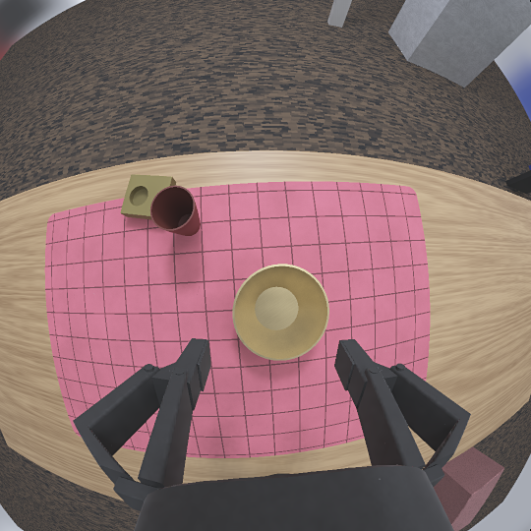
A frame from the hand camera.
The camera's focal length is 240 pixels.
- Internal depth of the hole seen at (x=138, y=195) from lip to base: 11 mm
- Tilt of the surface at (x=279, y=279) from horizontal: 56 deg
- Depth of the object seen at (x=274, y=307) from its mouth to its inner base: 49 mm
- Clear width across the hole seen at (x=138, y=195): 29 mm
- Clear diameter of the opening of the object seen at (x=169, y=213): 46 mm
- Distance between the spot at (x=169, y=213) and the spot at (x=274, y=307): 176 mm
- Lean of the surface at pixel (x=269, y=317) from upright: 90 deg
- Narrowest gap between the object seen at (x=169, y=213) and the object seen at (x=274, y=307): 83 mm
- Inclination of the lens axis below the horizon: 84 deg
